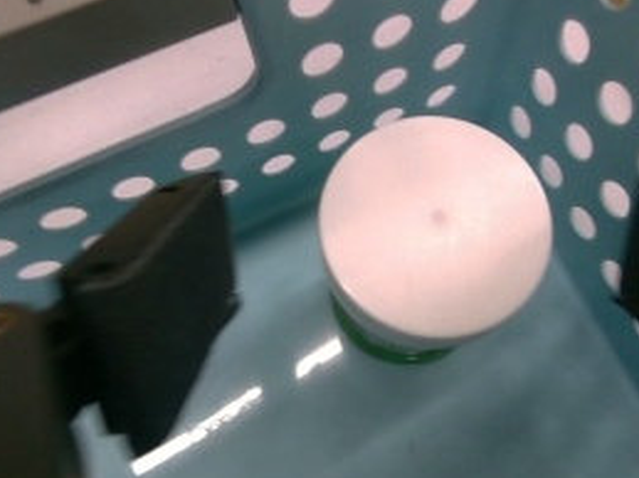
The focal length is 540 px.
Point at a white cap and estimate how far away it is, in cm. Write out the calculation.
Pixel: (432, 205)
Endpoints: (327, 265), (545, 193)
Span in the image = √((545 - 327)² + (265 - 193)²) = 230 px
Real span ≈ 4.0 cm
Distance = focal length · real span / span in the image = 540 · 4.0 / 230 = 9.4 cm
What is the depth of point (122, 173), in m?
0.105
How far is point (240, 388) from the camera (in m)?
0.135
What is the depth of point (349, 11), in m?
0.094
